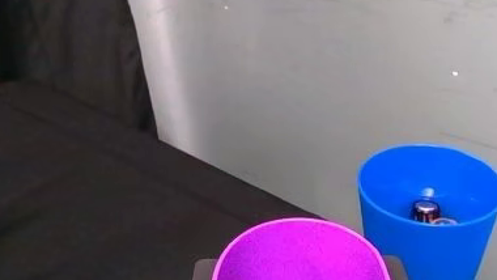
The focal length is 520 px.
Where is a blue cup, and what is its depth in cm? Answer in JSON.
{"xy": [440, 257], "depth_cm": 21.1}
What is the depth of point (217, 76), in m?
0.980
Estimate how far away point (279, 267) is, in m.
0.166
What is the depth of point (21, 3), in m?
0.844
